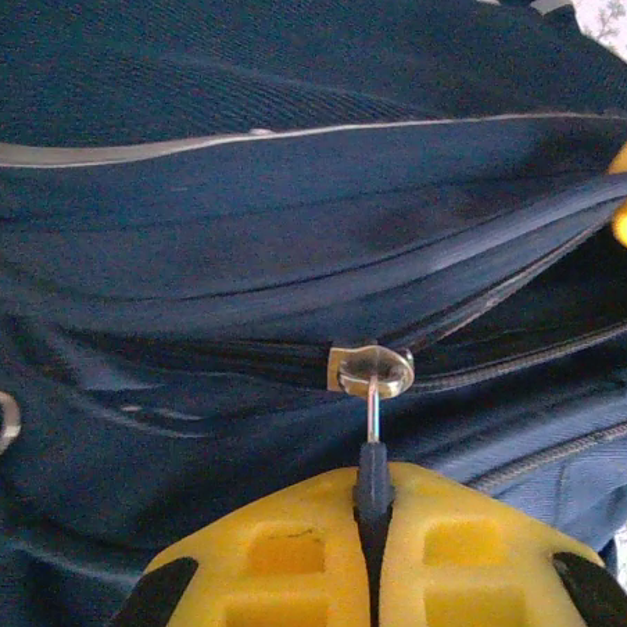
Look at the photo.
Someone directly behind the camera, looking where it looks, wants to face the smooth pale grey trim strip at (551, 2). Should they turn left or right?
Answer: Right
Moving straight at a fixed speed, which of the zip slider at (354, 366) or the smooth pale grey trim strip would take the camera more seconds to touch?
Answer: The smooth pale grey trim strip
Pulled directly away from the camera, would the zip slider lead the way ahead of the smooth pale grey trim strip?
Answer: No
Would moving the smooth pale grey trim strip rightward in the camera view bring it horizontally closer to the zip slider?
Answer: No
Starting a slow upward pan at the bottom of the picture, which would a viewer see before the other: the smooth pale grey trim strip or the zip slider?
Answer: The zip slider
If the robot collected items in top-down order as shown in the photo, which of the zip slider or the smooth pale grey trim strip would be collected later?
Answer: The zip slider
